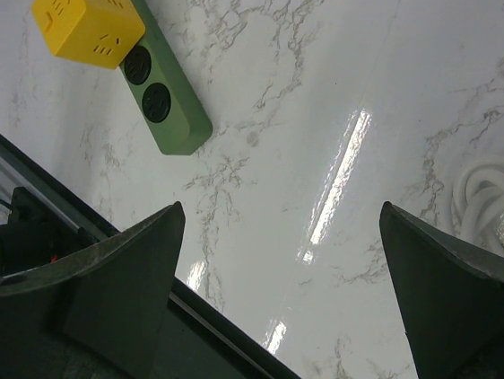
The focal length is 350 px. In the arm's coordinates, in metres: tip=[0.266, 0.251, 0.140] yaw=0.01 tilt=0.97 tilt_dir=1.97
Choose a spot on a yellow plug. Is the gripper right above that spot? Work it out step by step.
Yellow plug: at (88, 20)
Going straight down, the gripper lands at: (366, 191)
Offset right in the picture: about -0.205 m
Offset up in the picture: about 0.140 m
Picture right, in the arm's axes = (cos(yaw), sin(yaw)) = (cos(0.01), sin(0.01)) = (1.000, 0.010)
Picture up, in the arm's axes = (-sin(yaw), cos(yaw)) = (-0.010, 1.000)
Move = offset right * picture right + offset up * picture up = -0.205 * (1.000, 0.010) + 0.140 * (-0.010, 1.000) = (-0.206, 0.138) m
Goal = tip + move = (0.266, 0.251) + (-0.206, 0.138) = (0.060, 0.389) m
Distance to move = sqrt((-0.206)^2 + 0.138^2) = 0.248 m
Lined up (within 0.02 m)? 0.248 >= 0.02, so no
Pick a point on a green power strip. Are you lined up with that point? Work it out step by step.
Green power strip: at (170, 105)
Going straight down, the gripper lands at: (366, 191)
Offset right in the picture: about -0.167 m
Offset up in the picture: about 0.075 m
Picture right, in the arm's axes = (cos(yaw), sin(yaw)) = (cos(0.01), sin(0.01)) = (1.000, 0.010)
Picture up, in the arm's axes = (-sin(yaw), cos(yaw)) = (-0.010, 1.000)
Move = offset right * picture right + offset up * picture up = -0.167 * (1.000, 0.010) + 0.075 * (-0.010, 1.000) = (-0.168, 0.073) m
Goal = tip + move = (0.266, 0.251) + (-0.168, 0.073) = (0.098, 0.324) m
Distance to move = sqrt((-0.168)^2 + 0.073^2) = 0.183 m
Lined up (within 0.02 m)? 0.183 >= 0.02, so no
